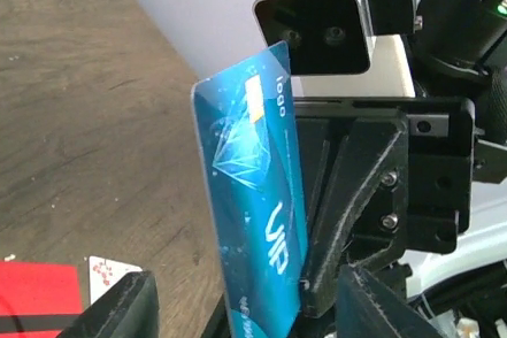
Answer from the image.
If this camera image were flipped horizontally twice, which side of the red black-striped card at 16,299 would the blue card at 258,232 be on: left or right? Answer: right
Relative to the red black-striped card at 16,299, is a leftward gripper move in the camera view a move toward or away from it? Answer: toward
